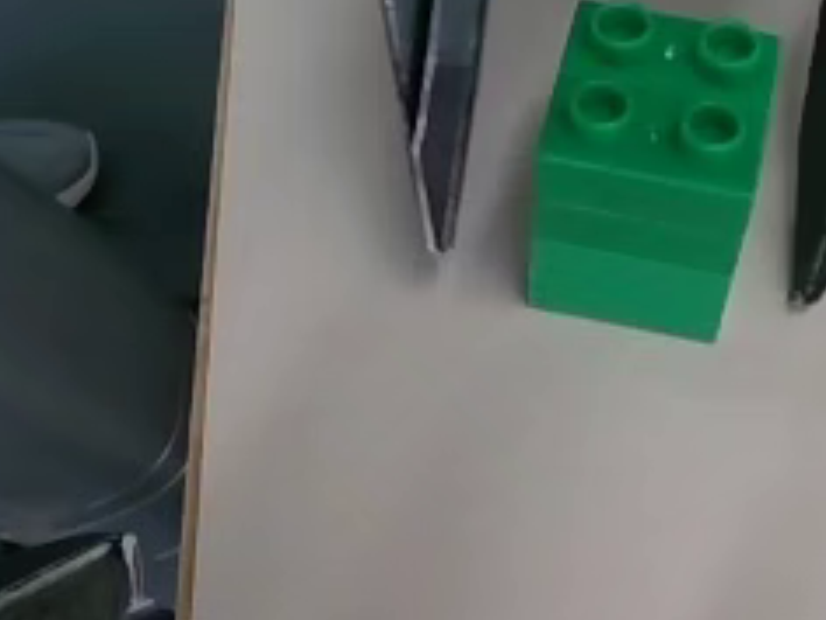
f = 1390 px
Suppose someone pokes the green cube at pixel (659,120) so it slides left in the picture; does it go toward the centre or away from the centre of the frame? toward the centre
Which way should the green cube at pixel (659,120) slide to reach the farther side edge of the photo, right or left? left
